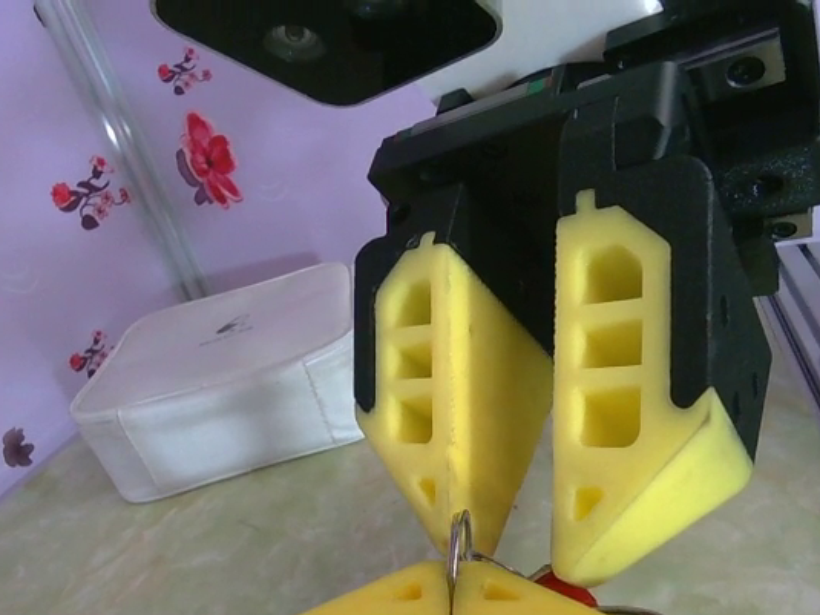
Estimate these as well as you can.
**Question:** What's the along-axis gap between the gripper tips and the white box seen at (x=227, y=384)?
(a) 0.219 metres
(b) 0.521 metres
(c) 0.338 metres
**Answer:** (c)

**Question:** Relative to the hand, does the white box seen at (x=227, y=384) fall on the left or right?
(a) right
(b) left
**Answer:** (b)

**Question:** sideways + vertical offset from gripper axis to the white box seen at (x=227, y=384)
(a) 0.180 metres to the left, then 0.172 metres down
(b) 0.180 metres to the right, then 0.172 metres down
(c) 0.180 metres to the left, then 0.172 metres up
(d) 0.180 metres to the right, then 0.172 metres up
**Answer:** (a)

